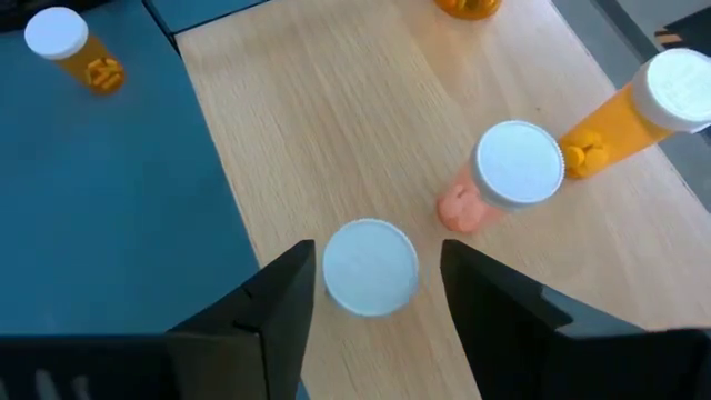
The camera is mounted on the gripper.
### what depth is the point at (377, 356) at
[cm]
Around 14.9 cm.

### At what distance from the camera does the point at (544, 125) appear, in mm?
Approximately 177 mm.

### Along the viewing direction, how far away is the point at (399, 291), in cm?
9.5 cm.

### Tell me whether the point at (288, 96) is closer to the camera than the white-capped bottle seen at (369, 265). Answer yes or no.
no

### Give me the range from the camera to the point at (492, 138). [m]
I'd say 0.108 m.

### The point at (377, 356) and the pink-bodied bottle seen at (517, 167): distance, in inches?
Close to 3.7 in.

